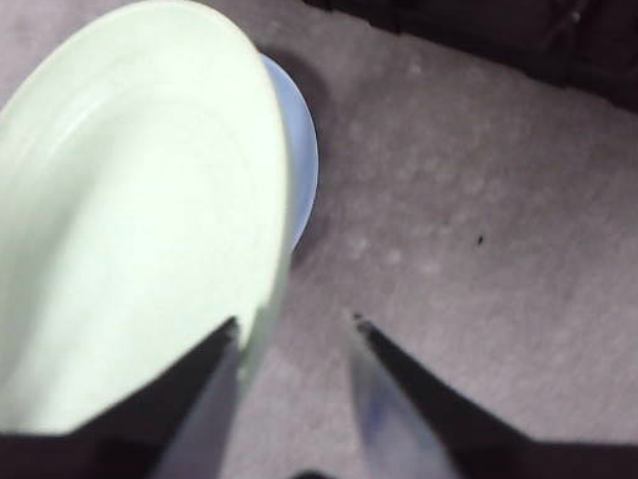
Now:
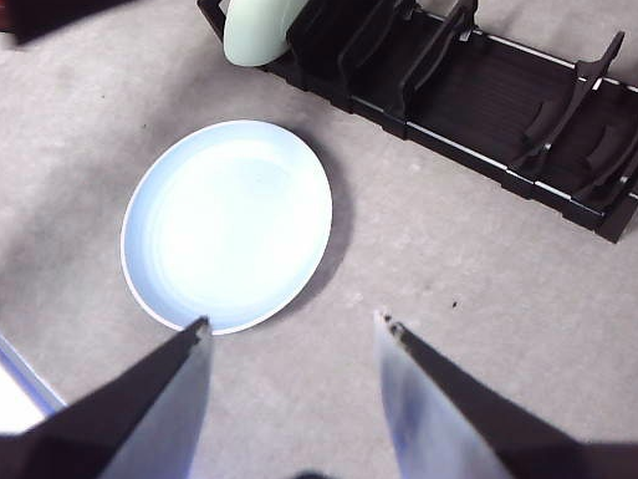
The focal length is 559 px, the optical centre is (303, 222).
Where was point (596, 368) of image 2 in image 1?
out of view
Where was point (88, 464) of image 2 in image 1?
on the gripper
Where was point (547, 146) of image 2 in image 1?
[576, 14]
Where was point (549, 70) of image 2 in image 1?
out of view
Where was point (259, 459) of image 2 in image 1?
[278, 436]
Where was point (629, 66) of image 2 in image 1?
out of view
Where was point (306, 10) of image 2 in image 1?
out of view
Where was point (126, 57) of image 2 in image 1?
out of view
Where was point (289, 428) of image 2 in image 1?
[305, 400]
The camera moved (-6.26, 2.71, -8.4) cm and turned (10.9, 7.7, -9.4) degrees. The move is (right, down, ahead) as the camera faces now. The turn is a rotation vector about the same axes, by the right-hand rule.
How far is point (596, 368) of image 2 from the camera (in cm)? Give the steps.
In image 1: out of view, so can't triangulate
Depth by eye ~ 38.7 cm
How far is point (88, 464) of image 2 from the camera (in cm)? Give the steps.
In image 1: it moves with the camera, so can't triangulate
Depth by eye ~ 6.7 cm
